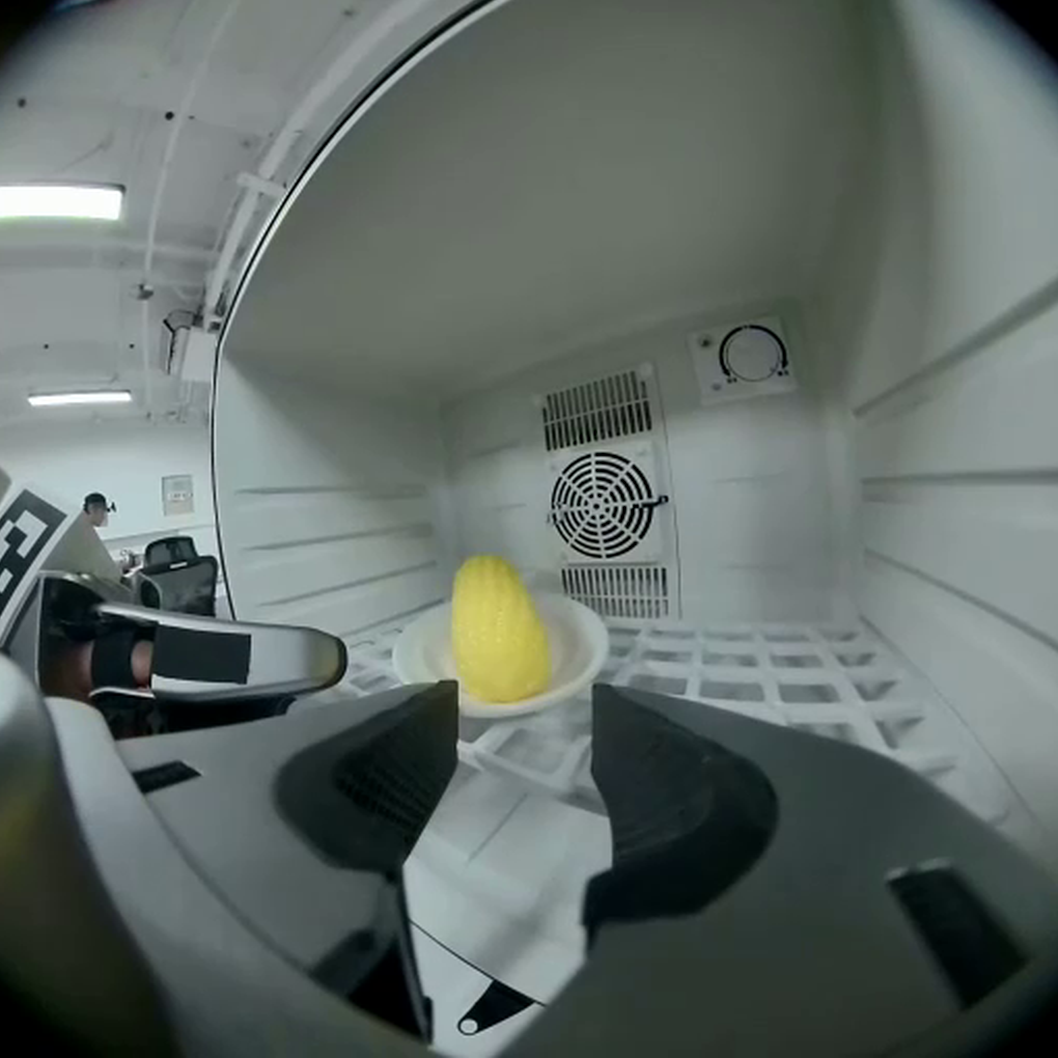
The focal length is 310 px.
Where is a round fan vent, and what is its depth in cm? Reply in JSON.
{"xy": [606, 503], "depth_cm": 23.5}
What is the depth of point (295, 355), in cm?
18.3
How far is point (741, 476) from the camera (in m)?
0.186
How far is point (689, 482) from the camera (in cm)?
20.4
